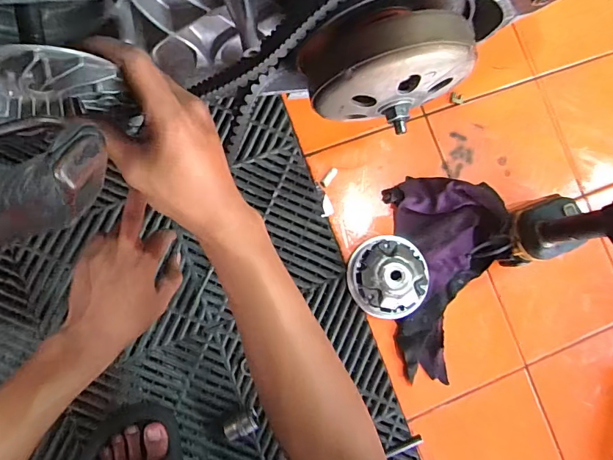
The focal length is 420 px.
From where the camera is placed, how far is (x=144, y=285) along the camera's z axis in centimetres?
40.2

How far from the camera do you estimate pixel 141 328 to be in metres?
0.406

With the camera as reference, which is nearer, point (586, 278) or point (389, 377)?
point (389, 377)

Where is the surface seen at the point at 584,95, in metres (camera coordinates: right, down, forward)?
(0.505, -0.244, 0.784)

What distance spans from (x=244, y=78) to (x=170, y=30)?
0.085m

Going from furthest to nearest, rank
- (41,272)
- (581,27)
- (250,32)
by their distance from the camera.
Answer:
1. (581,27)
2. (41,272)
3. (250,32)

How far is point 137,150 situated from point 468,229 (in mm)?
484

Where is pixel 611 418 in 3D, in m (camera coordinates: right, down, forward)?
(0.445, 0.275, 0.629)

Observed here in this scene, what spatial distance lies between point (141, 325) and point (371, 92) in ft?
0.988

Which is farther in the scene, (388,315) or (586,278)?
(586,278)

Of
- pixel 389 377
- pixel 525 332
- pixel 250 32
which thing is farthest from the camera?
pixel 525 332

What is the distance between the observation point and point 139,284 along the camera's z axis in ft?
1.308

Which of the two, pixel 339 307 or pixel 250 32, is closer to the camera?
pixel 250 32

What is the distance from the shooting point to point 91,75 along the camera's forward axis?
25.4cm

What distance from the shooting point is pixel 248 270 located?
0.318m

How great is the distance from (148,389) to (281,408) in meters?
0.290

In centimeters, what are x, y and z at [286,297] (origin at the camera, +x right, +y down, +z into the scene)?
(-1.6, 5.4, 33.6)

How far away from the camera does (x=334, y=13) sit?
0.966ft

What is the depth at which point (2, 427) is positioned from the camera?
0.322m

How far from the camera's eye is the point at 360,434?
33.5cm

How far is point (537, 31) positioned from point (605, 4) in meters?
0.099

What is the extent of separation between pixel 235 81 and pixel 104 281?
0.717 feet

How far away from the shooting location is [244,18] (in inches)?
12.33
